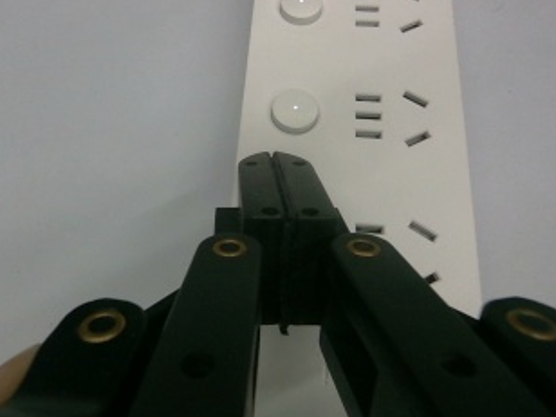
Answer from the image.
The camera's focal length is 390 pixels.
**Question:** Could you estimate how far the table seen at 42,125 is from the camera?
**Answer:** I'd estimate 0.157 meters.

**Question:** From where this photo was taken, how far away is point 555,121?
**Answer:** Point 555,121 sits about 0.162 meters away.

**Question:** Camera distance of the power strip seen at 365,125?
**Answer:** It's roughly 0.124 meters from the lens.

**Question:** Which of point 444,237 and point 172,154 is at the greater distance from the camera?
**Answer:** Point 172,154, I'd say.

